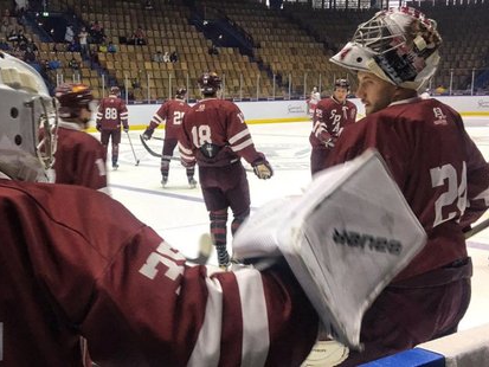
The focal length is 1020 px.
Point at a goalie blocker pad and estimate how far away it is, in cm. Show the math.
Location: (338, 240)
Opposite edges: (293, 271), (401, 195)
Apparent size = sqrt((401 - 293)^2 + (271 - 195)^2) = 132 px
Real size: about 23.7 cm
Distance from the camera = focal length * real size / apparent size = 1020 * 23.7 / 132 = 183.1 cm
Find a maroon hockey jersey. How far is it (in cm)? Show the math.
Location: (428, 172)
Opposite edges: (390, 105), (465, 255)
Apparent size = sqrt((465 - 390)^2 + (255 - 105)^2) = 168 px
Real size: about 49.5 cm
Distance from the camera = focal length * real size / apparent size = 1020 * 49.5 / 168 = 300.5 cm
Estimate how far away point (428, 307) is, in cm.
298.2
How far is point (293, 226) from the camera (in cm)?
180.8
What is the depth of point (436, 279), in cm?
298.8
